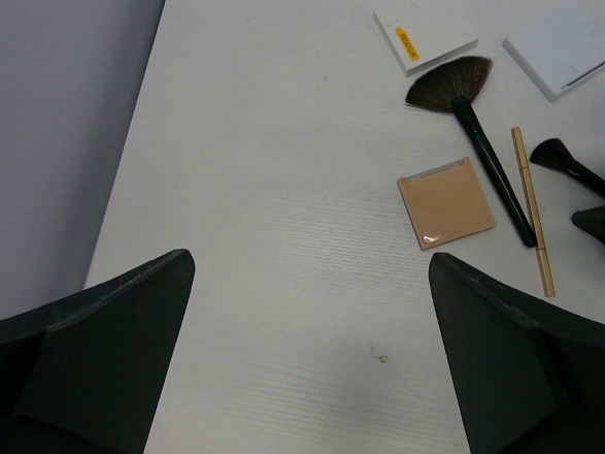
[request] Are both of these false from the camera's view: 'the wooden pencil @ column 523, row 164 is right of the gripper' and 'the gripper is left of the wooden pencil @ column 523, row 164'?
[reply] no
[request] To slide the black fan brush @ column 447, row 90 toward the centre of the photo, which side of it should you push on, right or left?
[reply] right
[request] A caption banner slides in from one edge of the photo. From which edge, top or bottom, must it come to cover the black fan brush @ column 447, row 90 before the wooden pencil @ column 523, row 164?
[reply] top
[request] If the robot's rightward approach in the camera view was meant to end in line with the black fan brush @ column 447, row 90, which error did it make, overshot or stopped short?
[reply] stopped short
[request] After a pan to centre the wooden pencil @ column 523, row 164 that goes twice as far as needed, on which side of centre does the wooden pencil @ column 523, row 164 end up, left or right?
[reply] left
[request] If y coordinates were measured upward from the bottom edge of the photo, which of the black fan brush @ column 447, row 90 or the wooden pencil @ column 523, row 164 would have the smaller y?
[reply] the wooden pencil
